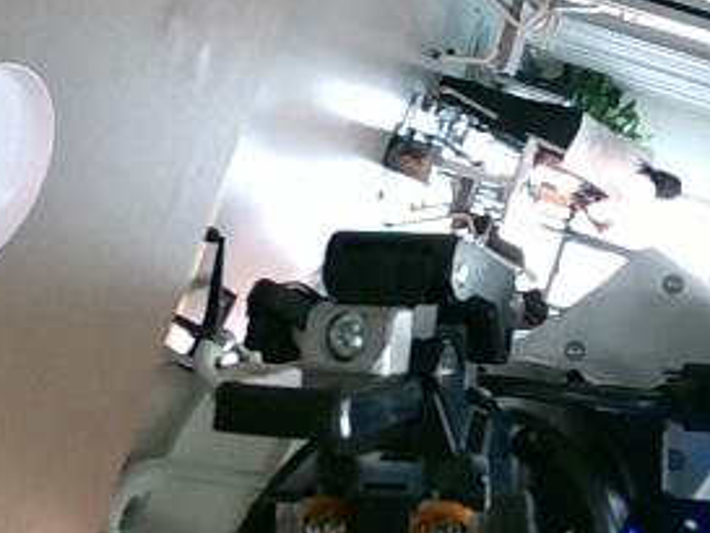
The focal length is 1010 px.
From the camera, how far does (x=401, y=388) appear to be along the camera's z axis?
0.15 m

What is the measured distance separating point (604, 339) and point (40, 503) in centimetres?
112.4

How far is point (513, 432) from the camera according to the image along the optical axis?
0.26m

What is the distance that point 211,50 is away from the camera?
1276 mm

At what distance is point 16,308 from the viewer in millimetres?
1056

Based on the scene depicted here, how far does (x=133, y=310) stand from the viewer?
4.397 ft

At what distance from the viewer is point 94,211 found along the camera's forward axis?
1.14 meters

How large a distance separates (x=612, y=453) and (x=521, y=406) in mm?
27

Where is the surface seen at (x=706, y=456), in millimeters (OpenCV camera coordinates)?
(90, 48, 255)

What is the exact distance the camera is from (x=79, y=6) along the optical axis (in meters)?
0.96

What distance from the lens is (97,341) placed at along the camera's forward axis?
4.151ft

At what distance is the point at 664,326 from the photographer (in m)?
0.28

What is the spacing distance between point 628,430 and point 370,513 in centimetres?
13.9

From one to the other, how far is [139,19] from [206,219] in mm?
437

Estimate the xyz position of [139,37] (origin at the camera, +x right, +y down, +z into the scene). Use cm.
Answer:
(-22.9, -24.6, 108.6)

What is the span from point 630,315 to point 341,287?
0.466 feet

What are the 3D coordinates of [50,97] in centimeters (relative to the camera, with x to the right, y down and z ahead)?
(-28.6, -16.2, 97.2)
